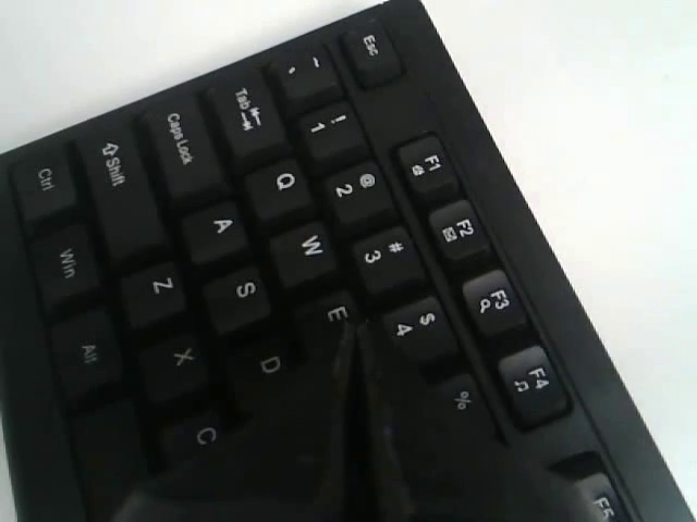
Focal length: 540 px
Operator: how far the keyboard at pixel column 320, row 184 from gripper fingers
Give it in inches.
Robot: Close to 2.1 inches.
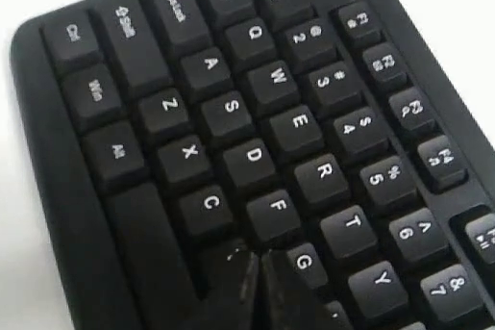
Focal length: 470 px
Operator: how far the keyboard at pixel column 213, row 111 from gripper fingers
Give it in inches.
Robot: Close to 2.8 inches.
